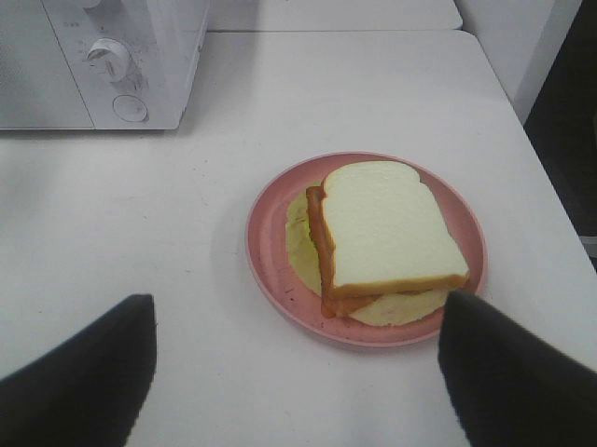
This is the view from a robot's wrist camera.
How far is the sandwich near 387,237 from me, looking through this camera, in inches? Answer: It's roughly 14.9in from the lens.
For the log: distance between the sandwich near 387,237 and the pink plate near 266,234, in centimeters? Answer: Approximately 11.6cm.
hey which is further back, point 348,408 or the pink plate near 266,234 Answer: That's the pink plate near 266,234.
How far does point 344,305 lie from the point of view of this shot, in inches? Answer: Depth: 14.4in.
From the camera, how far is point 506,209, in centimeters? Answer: Looks like 46.8cm.
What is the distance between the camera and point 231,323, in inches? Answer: Around 15.1in.
